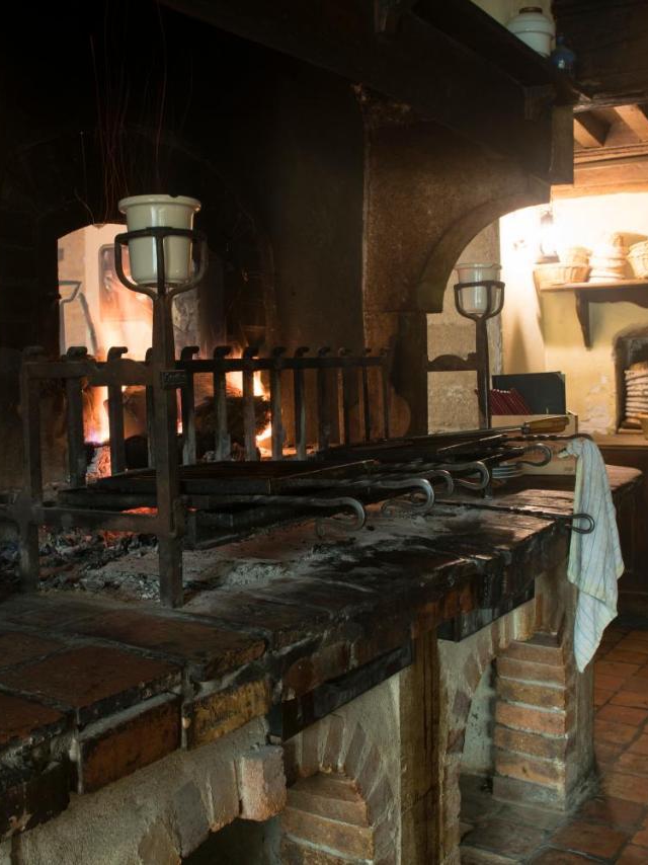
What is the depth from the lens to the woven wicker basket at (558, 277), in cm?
661.7
